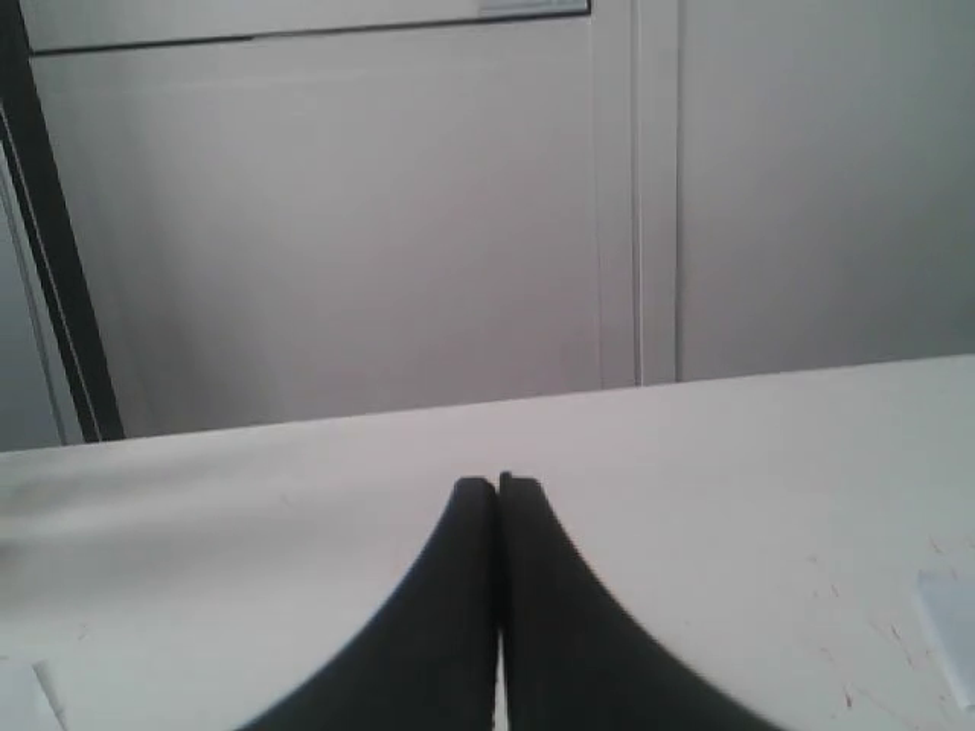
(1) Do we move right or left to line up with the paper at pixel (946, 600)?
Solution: Right
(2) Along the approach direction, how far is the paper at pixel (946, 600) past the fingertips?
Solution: 0.248 metres
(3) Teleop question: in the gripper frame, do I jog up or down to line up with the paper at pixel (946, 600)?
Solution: Down
